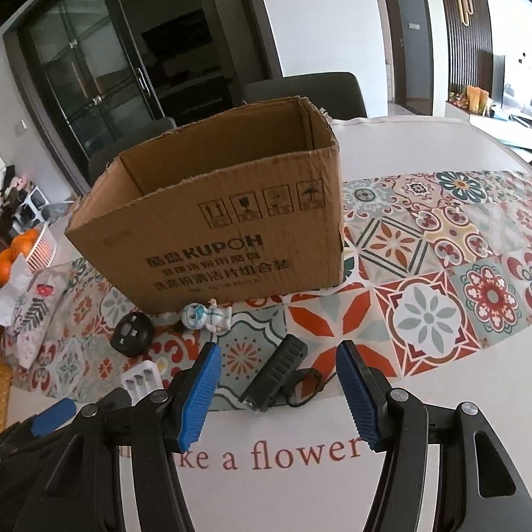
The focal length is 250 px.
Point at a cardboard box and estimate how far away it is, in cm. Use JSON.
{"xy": [224, 207], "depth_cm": 15.9}
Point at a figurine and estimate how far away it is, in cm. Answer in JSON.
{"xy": [195, 316], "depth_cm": 23.4}
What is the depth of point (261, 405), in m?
0.176
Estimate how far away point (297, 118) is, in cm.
23.3
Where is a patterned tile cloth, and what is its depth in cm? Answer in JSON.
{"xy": [454, 261], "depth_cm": 23.8}
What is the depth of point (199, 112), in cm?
261.5
